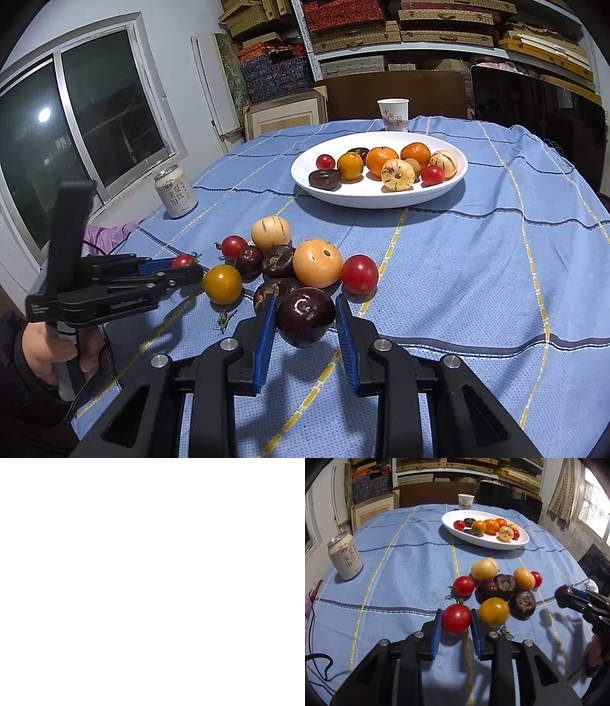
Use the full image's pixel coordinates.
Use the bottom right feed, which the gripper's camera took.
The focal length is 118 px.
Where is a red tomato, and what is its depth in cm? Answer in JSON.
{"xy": [456, 619], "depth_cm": 10.5}
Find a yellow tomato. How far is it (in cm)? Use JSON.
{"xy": [493, 612], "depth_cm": 12.4}
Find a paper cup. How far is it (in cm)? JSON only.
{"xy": [466, 502], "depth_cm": 41.0}
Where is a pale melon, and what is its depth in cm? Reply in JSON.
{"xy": [484, 569], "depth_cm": 16.2}
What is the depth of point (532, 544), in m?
0.309
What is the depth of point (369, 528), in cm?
32.0
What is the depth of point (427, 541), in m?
0.258
